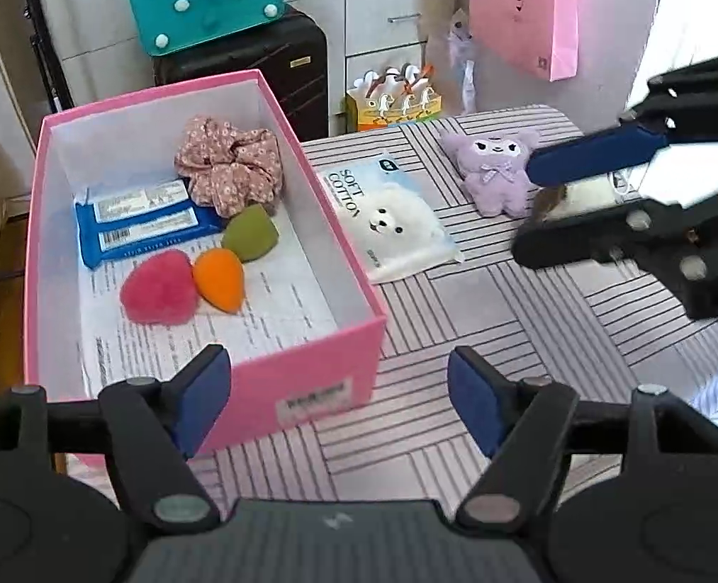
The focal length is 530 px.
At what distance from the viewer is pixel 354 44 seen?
128.5cm

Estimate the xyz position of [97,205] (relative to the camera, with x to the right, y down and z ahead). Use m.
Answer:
(-0.242, -0.075, 0.445)

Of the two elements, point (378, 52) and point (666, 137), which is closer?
point (666, 137)

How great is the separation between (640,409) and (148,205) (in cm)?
45.3

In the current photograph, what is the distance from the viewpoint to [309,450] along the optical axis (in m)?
0.349

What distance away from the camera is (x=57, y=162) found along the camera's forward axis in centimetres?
40.9

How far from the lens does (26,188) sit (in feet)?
4.096

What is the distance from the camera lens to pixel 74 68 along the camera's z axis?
3.219 feet

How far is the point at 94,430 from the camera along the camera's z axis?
8.7cm

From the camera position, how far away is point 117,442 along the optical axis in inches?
3.01

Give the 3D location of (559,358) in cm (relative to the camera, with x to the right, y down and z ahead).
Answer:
(15.9, 5.6, 40.0)

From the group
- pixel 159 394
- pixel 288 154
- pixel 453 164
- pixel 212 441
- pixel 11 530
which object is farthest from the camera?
pixel 453 164

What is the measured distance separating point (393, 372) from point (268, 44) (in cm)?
80.9

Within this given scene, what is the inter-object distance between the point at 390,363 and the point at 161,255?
0.195m

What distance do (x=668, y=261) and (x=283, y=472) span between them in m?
0.279

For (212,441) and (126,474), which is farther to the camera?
(212,441)

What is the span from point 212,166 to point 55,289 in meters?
0.183

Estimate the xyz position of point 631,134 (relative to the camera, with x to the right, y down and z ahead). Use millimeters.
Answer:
(109, -59, 184)

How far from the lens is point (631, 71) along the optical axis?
0.856 meters

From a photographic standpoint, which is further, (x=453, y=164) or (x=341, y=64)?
(x=341, y=64)

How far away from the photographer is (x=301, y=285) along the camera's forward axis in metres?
0.426

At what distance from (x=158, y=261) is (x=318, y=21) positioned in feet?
3.354

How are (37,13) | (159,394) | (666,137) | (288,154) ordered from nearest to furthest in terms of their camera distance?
(159,394), (666,137), (288,154), (37,13)
